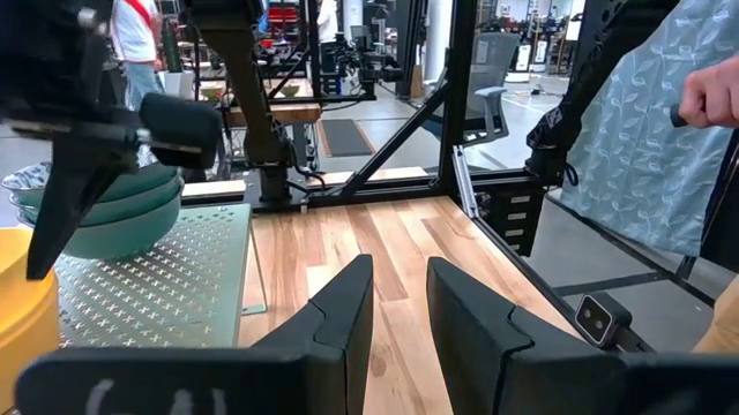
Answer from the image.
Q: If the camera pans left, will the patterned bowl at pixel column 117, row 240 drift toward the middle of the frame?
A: yes
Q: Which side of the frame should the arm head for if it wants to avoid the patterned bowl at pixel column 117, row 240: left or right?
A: right
